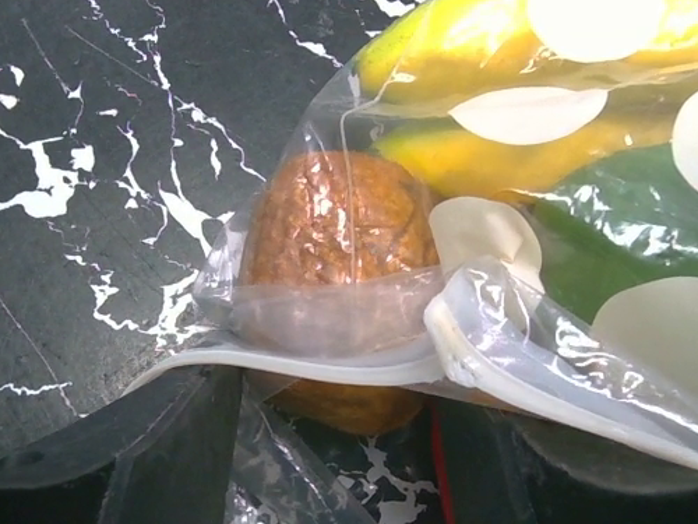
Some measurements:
Estimate how far the point at (588,516) lies from the point at (144,115) in the physical scene. I need it in meters.
0.156 metres
I want the one farther from the camera, the point at (302,517) or the point at (501,486).
The point at (302,517)
Would you say the point at (412,109) lies more than 0.2 metres from where the camera is?
No
How far into the scene is the point at (596,415), counting from the camera? I need it in meters.
0.087 metres
Relative to the camera, is the point at (144,115) nearer than the point at (588,516)?
No
